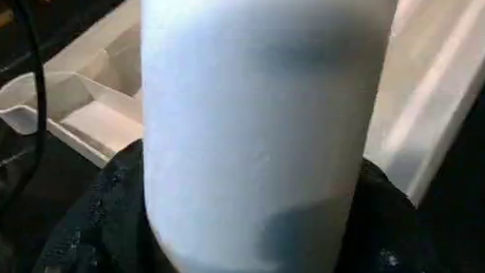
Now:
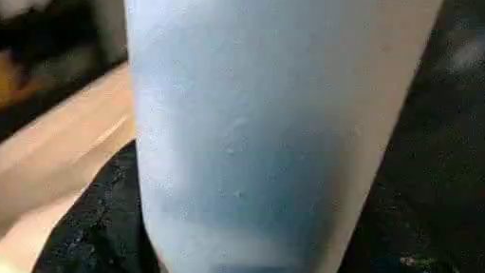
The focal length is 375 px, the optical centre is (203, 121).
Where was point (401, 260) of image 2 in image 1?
on the gripper
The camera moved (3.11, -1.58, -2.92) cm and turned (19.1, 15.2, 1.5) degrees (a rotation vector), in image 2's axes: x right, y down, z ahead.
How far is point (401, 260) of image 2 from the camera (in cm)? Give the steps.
Same point in image 1: it moves with the camera, so can't triangulate
Depth by eye ≈ 6.3 cm
